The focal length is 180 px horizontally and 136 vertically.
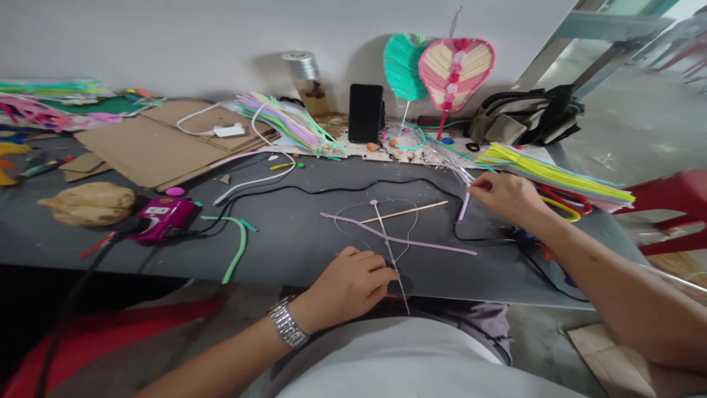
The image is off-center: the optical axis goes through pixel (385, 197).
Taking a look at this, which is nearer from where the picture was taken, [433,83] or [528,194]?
[528,194]

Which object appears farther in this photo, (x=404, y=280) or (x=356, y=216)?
(x=356, y=216)

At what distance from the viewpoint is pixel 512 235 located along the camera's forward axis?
0.335 m

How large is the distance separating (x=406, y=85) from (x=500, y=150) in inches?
11.40

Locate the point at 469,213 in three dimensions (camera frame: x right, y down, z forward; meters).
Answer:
(0.171, 0.042, 0.365)

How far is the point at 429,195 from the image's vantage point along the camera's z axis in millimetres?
387

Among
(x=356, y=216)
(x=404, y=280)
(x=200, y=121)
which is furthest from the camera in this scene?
(x=200, y=121)

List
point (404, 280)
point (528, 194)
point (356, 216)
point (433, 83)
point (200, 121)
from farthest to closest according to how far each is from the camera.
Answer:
point (200, 121)
point (433, 83)
point (356, 216)
point (404, 280)
point (528, 194)

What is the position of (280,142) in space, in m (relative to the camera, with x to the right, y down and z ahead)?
(-0.268, -0.188, 0.463)

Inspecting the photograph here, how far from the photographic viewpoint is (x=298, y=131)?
40.8 cm

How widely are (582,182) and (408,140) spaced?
15.95 inches

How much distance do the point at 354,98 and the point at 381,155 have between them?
18.6 centimetres

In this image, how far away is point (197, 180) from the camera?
40.0 centimetres

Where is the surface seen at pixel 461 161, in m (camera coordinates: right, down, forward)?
(0.190, -0.121, 0.448)

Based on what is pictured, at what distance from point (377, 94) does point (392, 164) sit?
21.8 centimetres

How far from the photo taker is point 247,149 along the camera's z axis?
43.4cm

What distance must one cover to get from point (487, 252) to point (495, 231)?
5.5 centimetres

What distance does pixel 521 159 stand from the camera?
40.2cm

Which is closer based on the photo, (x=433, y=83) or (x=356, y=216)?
(x=356, y=216)

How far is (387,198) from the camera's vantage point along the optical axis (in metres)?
0.381

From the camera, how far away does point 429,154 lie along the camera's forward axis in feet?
1.506

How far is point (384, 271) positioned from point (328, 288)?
0.072 metres

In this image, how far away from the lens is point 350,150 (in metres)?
0.457
